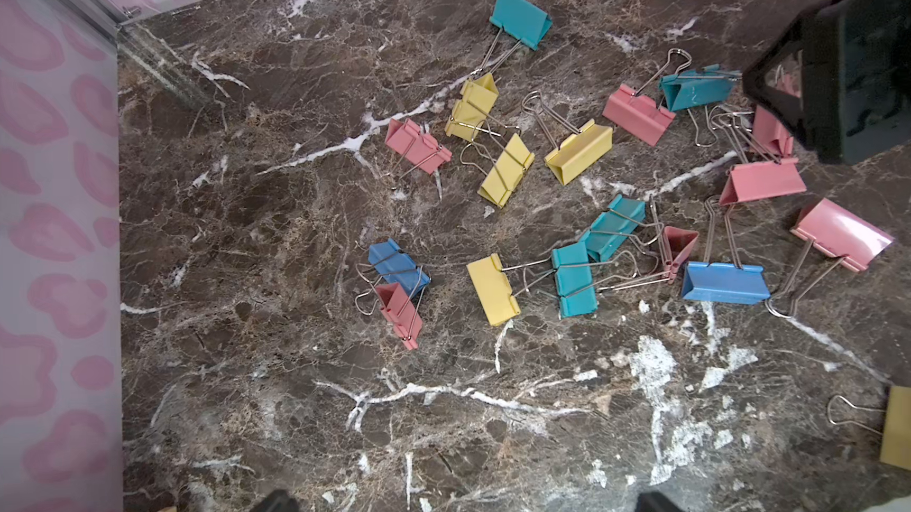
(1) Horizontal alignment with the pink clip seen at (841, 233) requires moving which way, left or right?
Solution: Pretty sure it's right.
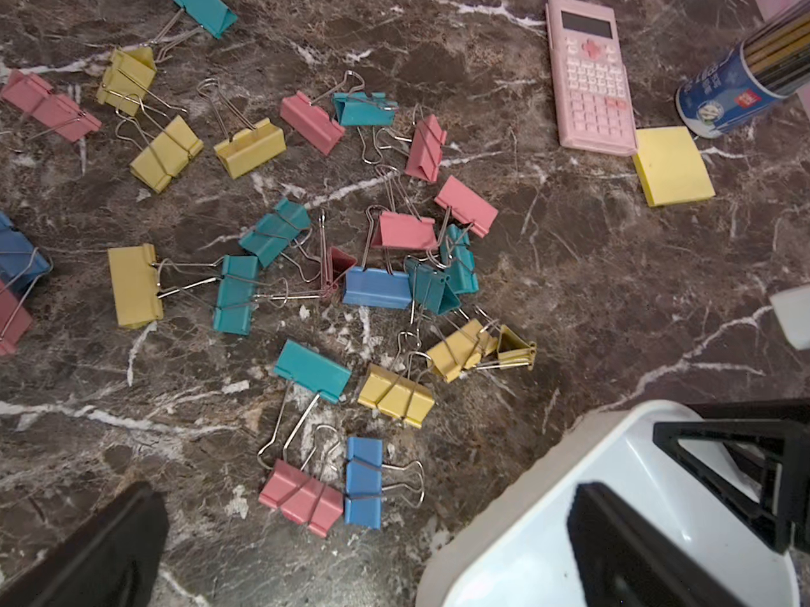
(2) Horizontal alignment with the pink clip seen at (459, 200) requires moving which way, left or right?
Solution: Pretty sure it's right.
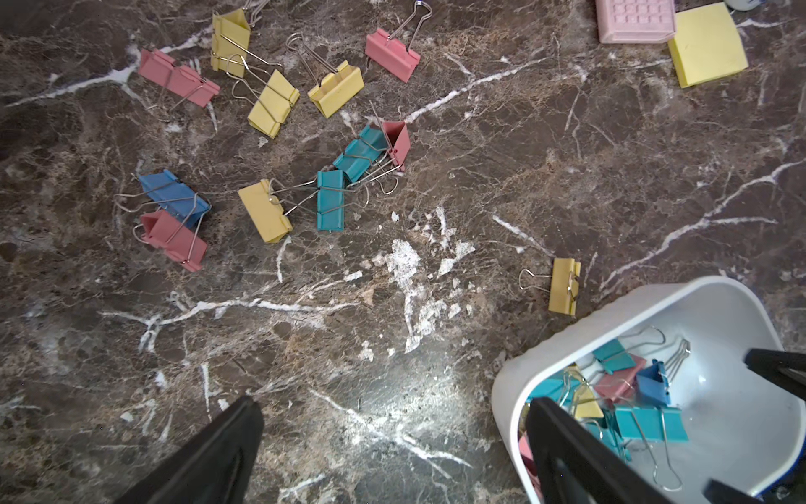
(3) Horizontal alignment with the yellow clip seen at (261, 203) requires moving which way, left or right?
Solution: Pretty sure it's left.
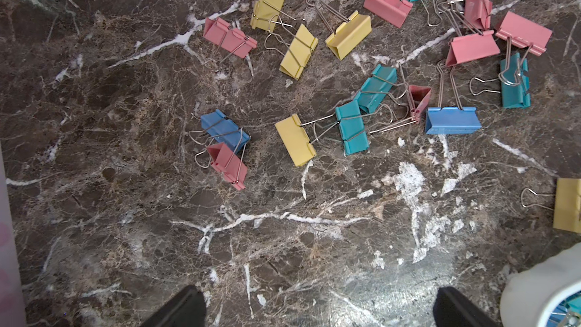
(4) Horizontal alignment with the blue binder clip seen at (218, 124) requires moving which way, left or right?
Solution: Pretty sure it's left.
